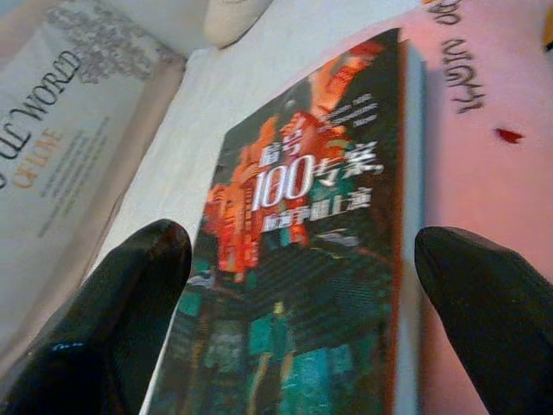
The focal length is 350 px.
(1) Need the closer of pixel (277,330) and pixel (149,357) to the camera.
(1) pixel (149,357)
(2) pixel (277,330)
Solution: 1
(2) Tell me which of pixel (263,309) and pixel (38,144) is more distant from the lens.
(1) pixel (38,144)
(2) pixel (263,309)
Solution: 1
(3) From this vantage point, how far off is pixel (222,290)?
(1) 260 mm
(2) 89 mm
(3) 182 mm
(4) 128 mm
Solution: 3
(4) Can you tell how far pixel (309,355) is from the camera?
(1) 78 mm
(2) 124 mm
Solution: 2
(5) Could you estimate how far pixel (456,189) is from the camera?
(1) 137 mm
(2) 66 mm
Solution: 1
